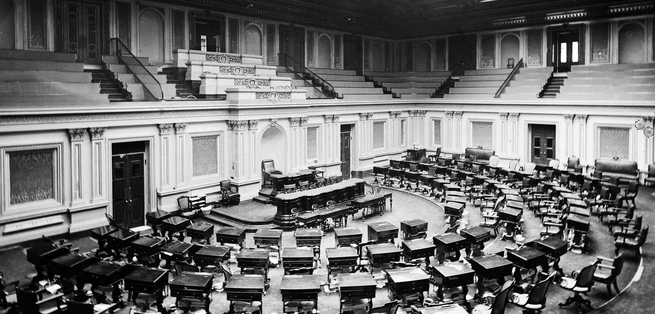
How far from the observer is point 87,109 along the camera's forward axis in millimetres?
14680

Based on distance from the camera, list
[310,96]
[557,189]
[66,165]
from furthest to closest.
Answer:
[310,96] > [557,189] > [66,165]

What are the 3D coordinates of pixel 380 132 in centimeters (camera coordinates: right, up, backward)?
(310, 144, -2747)

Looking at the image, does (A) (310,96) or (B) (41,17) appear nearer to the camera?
(B) (41,17)

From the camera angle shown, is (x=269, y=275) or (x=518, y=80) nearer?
(x=269, y=275)

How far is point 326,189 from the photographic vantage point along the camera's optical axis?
57.2 feet

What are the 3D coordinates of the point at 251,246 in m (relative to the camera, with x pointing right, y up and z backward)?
(-2.32, -2.74, -14.39)

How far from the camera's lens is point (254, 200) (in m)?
19.3

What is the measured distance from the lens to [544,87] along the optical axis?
84.3 feet

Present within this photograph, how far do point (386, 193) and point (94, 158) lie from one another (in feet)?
36.2

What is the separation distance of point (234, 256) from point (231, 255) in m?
0.11

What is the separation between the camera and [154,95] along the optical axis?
17.0 metres

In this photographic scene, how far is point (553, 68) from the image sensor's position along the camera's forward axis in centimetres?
2739

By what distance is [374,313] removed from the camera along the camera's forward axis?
850 cm

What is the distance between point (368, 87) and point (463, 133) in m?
6.42

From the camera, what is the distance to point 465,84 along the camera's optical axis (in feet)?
97.1

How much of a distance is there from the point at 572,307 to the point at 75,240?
13994 millimetres

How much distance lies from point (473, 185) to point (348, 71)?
41.3 feet

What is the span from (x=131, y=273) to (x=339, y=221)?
318 inches

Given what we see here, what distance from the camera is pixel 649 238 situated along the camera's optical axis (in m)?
13.6

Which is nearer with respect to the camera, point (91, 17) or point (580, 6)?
point (91, 17)

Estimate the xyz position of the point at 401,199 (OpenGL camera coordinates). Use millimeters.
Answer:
(3222, -1865, -20375)

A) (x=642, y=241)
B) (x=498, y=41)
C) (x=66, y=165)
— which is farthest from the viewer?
(x=498, y=41)
